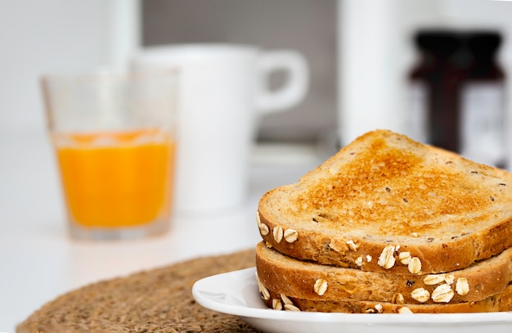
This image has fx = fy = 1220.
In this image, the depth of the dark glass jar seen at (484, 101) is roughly 96 centimeters.
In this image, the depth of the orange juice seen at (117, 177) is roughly 66 centimeters.
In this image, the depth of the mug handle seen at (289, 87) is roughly 77 centimeters.
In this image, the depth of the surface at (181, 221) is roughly 72 centimeters.
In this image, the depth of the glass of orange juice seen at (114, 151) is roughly 66 centimeters.
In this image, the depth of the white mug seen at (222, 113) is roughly 72 centimeters.
